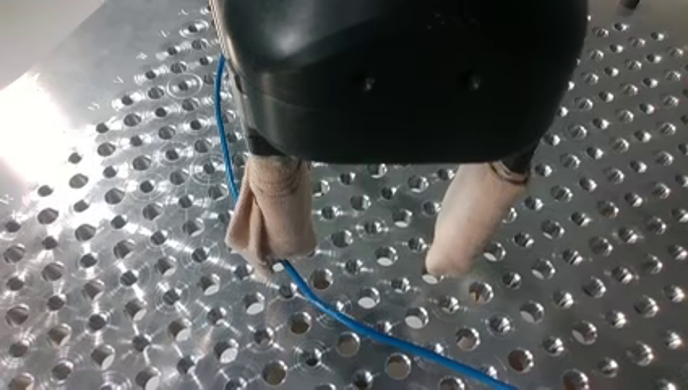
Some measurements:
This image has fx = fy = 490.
- camera distance difference the spot at (72, 173) vs the spot at (534, 316) (centimetres): 3.5
- which nearer the spot at (586, 83) or the spot at (640, 294): spot at (640, 294)
- camera-to-spot at (494, 299) distance (centimetres): 19.4
- camera depth of the spot at (661, 216) (centimetres): 21.5
- dist the spot at (494, 299) to the spot at (72, 173) (centimetres): 19.3
